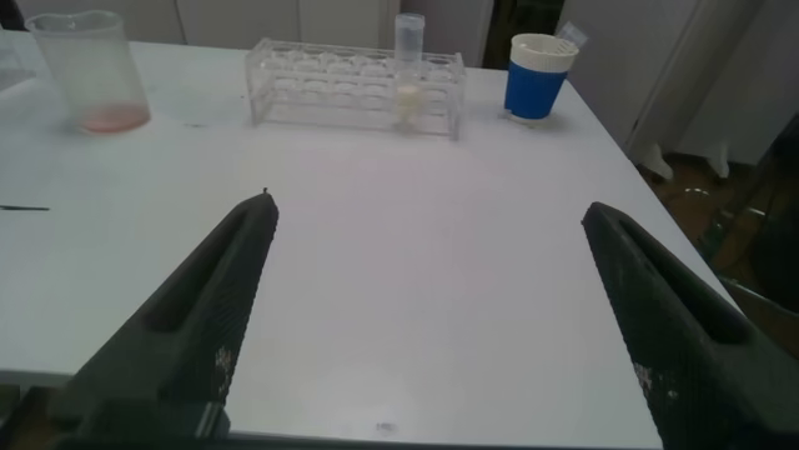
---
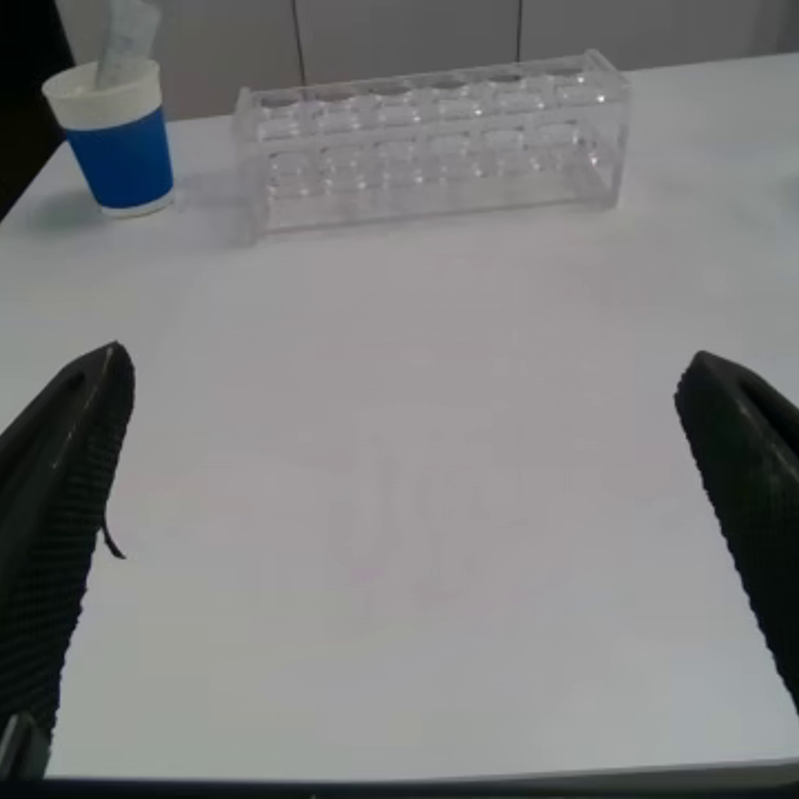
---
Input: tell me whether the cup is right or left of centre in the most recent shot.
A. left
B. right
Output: A
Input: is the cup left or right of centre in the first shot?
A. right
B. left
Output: A
